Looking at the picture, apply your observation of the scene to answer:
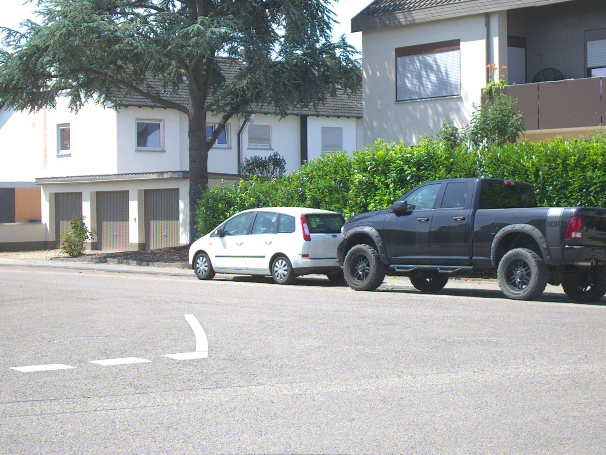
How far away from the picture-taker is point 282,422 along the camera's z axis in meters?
8.51

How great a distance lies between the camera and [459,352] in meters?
12.8

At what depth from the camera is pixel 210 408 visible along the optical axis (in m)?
9.44

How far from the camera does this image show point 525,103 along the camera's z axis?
29.2 metres

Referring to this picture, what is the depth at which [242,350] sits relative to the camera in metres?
13.0

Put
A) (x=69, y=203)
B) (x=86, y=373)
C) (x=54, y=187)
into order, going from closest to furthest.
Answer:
(x=86, y=373), (x=69, y=203), (x=54, y=187)

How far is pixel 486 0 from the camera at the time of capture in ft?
112

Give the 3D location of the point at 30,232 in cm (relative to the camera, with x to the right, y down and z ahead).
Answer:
(-1025, 18, 4857)

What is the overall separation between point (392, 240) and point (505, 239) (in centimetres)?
257

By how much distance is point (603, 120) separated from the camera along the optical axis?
31.0m

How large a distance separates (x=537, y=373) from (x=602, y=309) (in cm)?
794

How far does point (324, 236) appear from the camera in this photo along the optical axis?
26.3m

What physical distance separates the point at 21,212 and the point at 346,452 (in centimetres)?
4704

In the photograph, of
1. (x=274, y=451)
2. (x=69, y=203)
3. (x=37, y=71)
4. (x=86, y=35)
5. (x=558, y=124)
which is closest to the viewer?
(x=274, y=451)

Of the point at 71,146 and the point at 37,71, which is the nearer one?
the point at 37,71

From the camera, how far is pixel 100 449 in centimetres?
759

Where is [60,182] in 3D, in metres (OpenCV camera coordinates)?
(-9.21, -1.67, 49.18)

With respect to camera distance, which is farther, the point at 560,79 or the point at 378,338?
the point at 560,79

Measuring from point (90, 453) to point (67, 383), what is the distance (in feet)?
10.9

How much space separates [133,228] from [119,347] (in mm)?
32597

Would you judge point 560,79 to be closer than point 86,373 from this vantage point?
No

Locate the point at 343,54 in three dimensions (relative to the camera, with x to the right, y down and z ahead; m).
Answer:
(1.26, -5.37, 40.45)

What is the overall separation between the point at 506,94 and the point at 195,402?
2082 cm
